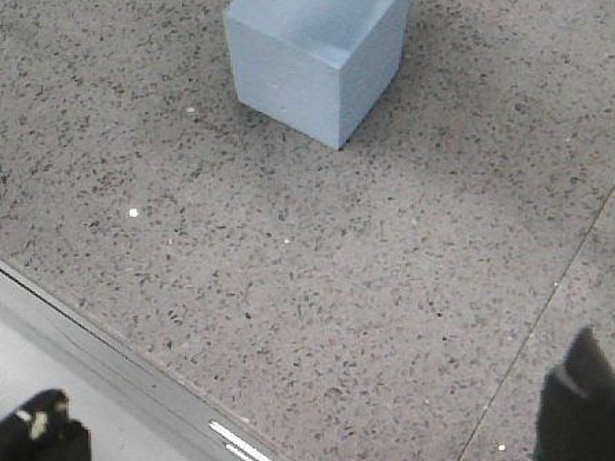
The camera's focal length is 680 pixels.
### Estimate the camera's range to point (432, 250). Write numbers in words.
twelve inches

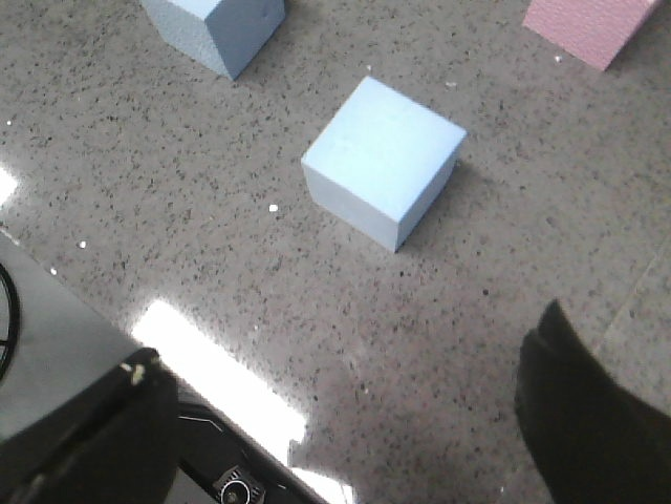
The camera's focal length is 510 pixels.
### Estimate the camera's range to point (632, 286). Write numbers in words.
eleven inches

